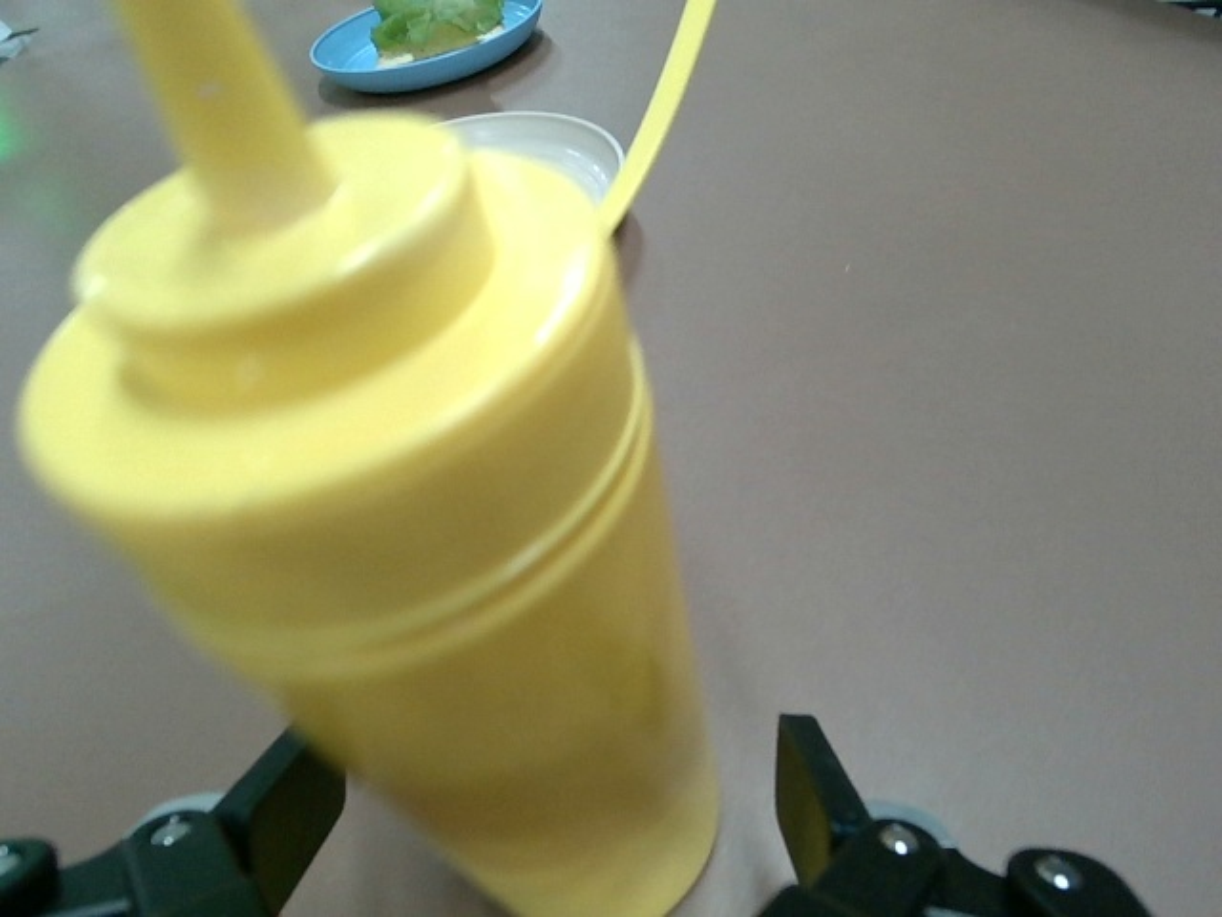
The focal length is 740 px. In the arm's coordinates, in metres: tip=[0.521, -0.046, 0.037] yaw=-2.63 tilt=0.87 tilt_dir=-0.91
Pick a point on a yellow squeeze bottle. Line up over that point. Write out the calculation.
Yellow squeeze bottle: pixel (337, 390)
Going straight down, the gripper lands at: (566, 730)
Offset right in the picture ~ 0.007 m (as if seen from straight overhead; perspective puts the point's pixel left of the landing spot)
Offset up in the picture ~ -0.020 m (as if seen from straight overhead; perspective puts the point's pixel above the landing spot)
Picture right, in the arm's axes = (cos(yaw), sin(yaw)) = (cos(-2.63), sin(-2.63)) = (-0.872, -0.490)
Picture up, in the arm's axes = (-sin(yaw), cos(yaw)) = (0.490, -0.872)
Move = offset right * picture right + offset up * picture up = 0.007 * (-0.872, -0.490) + (-0.020) * (0.490, -0.872) = (-0.016, 0.014) m
Target = tip + move = (0.521, -0.046) + (-0.016, 0.014) = (0.505, -0.032) m
Distance to move = sqrt((-0.016)**2 + 0.014**2) = 0.021 m
Lined up to begin with (within 0.02 m)? 0.021 >= 0.02, so no
